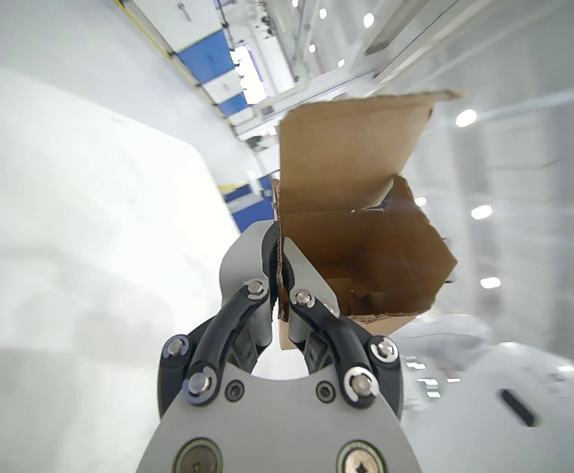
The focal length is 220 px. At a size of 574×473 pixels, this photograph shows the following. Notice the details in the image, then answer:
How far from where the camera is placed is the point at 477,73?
3.169 meters

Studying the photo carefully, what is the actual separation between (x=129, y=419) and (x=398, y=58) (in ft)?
20.250

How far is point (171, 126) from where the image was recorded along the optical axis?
94.50 inches

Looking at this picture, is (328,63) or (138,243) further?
(328,63)

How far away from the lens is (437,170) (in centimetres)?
461.5

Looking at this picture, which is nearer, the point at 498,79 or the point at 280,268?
the point at 280,268

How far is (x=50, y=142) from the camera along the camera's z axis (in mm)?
194

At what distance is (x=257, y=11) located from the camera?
518.1 cm

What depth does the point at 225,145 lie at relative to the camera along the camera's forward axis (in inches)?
187.43

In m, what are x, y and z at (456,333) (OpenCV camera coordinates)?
(0.451, 0.233, 0.521)

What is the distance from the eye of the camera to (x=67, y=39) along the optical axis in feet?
3.898

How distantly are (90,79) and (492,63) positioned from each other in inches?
201.32

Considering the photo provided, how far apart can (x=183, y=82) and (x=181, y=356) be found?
4755 mm

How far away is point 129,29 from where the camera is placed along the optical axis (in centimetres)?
220.1

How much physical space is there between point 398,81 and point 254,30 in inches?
156.79

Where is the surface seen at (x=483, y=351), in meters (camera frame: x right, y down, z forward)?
(0.484, 0.261, 0.472)

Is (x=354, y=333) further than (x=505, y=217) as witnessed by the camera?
No

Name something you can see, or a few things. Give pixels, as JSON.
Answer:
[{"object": "carton", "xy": [359, 224]}]
